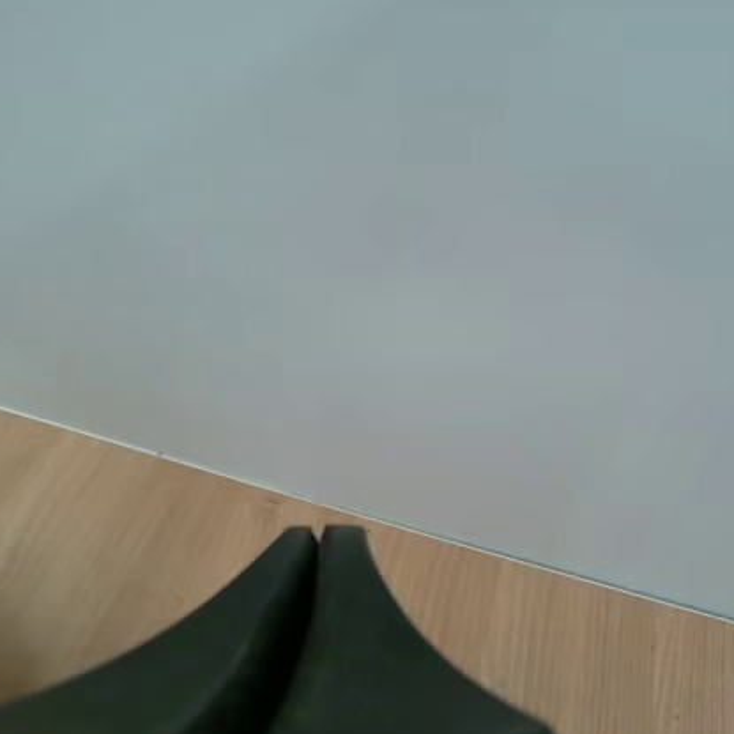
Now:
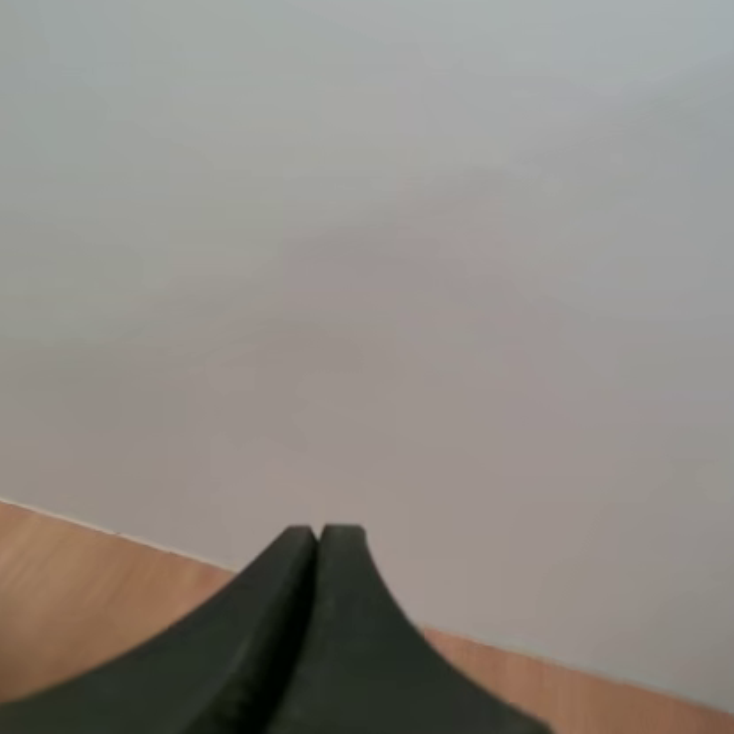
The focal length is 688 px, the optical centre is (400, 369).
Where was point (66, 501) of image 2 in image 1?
[98, 415]
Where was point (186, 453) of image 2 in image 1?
[209, 371]
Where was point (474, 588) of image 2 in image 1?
[613, 534]
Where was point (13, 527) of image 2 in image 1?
[41, 454]
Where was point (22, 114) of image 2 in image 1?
out of view
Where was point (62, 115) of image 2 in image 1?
out of view
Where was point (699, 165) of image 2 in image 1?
out of view
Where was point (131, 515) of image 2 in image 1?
[171, 432]
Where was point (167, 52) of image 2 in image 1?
out of view
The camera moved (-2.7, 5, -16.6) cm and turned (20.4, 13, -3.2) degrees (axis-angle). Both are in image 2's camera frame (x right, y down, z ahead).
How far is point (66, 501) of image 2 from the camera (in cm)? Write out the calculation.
Match in image 1: (98, 415)
Lens distortion: small
Without the rotation = (98, 415) rotated by (-20.4, -13, 3.2) degrees = (-168, 680)
Shift in x = -168 − 66 = -234 px
Pixels from centre = -168 − 400 = -568 px
Depth = (focal length × move right − pixels from centre × move ahead) ÷ shift = (688 × (-2.7) − (-568) × (-16.6)) ÷ (-234) = (-1857.6 − 9428.8) ÷ (-234) = -11286.4 ÷ (-234) = 48.2 cm
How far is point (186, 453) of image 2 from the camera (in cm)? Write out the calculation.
Match in image 1: (209, 371)
Lens distortion: small
Without the rotation = (209, 371) rotated by (-20.4, -13, 3.2) degrees = (-3, 624)
Shift in x = -3 − 186 = -189 px
Pixels from centre = -3 − 400 = -403 px
Depth = (focal length × move right − pixels from centre × move ahead) ÷ shift = (688 × (-2.7) − (-403) × (-16.6)) ÷ (-189) = (-1857.6 − 6689.8) ÷ (-189) = -8547.4 ÷ (-189) = 45.2 cm
